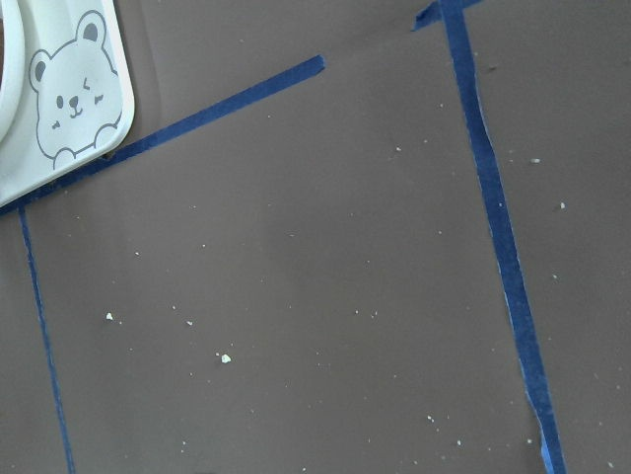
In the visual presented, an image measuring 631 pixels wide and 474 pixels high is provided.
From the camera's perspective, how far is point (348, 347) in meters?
0.263

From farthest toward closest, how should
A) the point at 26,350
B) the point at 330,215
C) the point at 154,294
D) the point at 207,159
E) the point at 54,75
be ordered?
the point at 26,350
the point at 54,75
the point at 154,294
the point at 207,159
the point at 330,215

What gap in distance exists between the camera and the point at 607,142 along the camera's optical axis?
0.643ft

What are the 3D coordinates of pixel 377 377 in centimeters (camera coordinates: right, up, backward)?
(3.4, -8.0, -25.6)

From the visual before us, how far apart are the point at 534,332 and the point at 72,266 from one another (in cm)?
35.3

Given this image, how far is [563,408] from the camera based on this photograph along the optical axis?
0.693 ft

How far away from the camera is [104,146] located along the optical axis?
33.6 centimetres

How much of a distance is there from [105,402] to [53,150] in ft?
0.702

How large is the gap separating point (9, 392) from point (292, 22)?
0.440m

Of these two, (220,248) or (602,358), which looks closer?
(602,358)

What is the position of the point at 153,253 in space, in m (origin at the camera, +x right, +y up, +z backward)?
(-0.121, -0.013, -0.337)

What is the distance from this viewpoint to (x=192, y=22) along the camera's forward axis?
11.94 inches

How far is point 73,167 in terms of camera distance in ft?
1.183

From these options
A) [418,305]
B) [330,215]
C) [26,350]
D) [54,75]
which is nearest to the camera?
[418,305]

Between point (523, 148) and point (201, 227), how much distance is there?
204mm

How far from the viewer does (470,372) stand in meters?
0.231

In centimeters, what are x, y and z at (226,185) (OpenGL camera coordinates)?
(-5.9, 3.3, -29.9)

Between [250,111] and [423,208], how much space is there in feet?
0.413

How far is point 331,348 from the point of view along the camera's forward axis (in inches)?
10.59

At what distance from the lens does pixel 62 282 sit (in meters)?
0.393

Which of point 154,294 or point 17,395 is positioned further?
point 17,395

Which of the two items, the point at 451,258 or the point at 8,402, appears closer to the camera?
the point at 451,258

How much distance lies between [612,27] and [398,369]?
190 mm
